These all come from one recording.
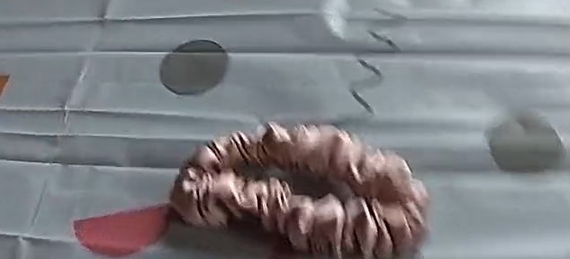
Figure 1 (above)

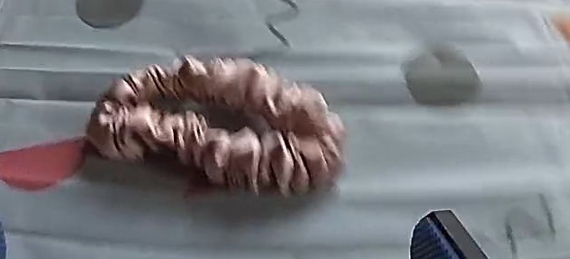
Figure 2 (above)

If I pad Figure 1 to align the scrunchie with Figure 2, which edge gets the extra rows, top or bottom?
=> bottom
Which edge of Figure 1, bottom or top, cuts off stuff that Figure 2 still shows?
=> bottom
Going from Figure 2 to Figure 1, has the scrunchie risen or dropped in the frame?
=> dropped
